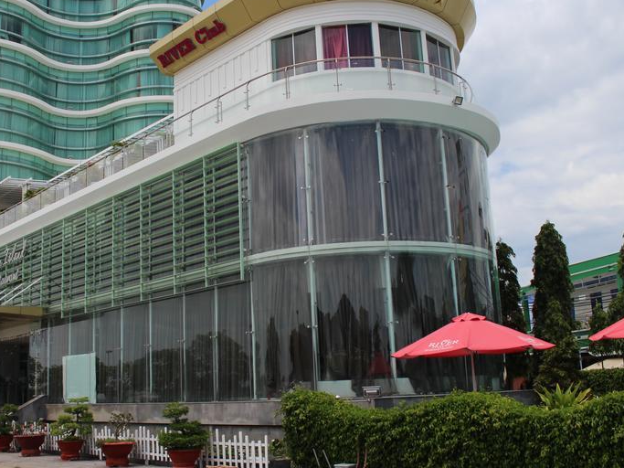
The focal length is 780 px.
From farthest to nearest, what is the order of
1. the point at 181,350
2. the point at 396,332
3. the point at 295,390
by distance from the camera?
1. the point at 181,350
2. the point at 396,332
3. the point at 295,390

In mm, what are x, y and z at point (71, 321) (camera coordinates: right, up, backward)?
(-8631, -3142, -27378)

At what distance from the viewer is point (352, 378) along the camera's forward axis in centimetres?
1811

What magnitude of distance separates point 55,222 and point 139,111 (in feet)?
141

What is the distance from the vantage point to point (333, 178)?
19.5 meters

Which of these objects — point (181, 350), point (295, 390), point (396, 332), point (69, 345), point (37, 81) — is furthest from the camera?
point (37, 81)

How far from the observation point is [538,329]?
75.2 feet

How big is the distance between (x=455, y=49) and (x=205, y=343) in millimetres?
11269

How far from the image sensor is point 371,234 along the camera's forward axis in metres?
19.1

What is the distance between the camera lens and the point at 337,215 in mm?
19226

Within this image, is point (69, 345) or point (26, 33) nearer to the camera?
point (69, 345)

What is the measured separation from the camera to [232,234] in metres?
20.6

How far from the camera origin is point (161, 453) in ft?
63.7

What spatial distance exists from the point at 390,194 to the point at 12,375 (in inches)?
808

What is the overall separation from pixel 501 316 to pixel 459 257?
2986mm

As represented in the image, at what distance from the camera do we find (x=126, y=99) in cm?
7024

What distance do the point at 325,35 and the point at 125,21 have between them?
188 feet

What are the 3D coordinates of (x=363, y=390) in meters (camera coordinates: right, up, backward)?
(1.16, -3.58, -17.92)

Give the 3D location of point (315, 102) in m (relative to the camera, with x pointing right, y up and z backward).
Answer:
(0.09, 3.27, -19.35)

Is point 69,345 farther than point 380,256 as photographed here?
Yes

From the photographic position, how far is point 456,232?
65.9 feet

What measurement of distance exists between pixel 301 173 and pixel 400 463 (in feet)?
28.2

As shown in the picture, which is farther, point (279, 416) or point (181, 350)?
point (181, 350)
